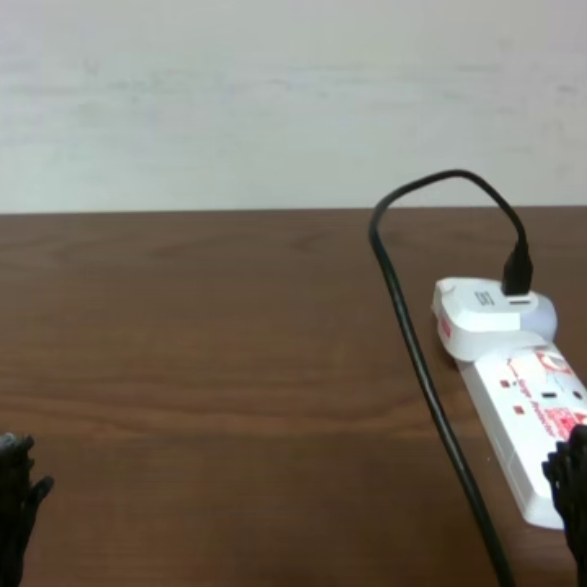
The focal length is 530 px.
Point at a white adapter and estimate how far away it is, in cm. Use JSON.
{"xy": [532, 398], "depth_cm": 30.5}
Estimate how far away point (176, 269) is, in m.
0.50
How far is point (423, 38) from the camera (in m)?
0.52
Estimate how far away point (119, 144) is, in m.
0.57
